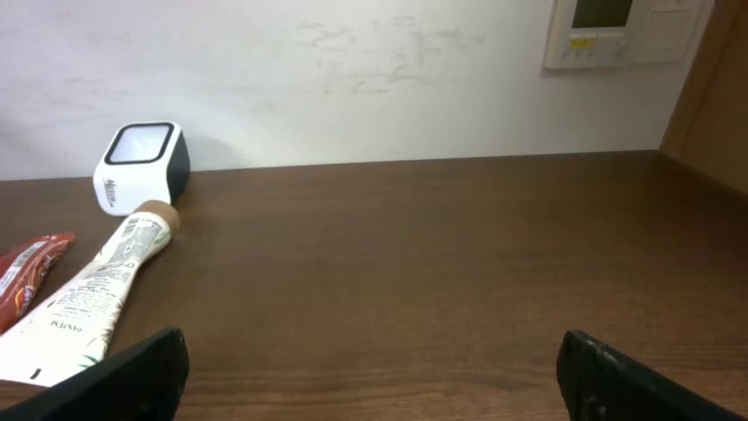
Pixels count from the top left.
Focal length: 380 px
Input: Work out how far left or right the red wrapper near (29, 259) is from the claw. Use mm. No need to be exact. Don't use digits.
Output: left by three hundred thirty-eight millimetres
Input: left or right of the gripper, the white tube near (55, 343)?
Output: left
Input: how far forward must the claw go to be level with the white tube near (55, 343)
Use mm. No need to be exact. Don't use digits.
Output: one hundred forty millimetres
